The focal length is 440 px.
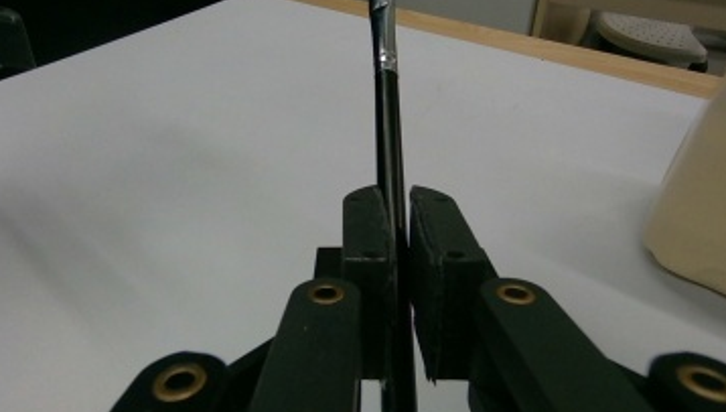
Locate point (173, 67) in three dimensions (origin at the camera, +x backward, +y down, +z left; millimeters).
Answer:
(-419, -133, 183)

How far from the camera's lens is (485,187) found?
0.880 feet

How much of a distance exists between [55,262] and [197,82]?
0.698 feet

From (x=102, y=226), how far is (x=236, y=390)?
24.2cm

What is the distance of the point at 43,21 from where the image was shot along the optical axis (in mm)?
872

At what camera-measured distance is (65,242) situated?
0.819 ft

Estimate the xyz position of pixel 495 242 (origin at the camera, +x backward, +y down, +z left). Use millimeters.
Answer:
(-235, 19, -71)

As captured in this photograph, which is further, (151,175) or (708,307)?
(151,175)

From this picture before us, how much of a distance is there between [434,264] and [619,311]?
165 millimetres

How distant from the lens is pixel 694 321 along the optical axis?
19.5cm

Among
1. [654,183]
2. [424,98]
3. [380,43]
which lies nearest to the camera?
[380,43]

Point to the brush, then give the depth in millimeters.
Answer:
(388,145), 101 millimeters

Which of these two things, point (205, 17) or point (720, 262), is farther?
point (205, 17)

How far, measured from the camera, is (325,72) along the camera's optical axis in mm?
397

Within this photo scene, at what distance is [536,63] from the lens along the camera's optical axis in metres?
0.390

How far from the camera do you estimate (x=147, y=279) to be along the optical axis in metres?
0.228

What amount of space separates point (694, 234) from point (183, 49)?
0.454 m

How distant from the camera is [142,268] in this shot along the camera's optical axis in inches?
9.16
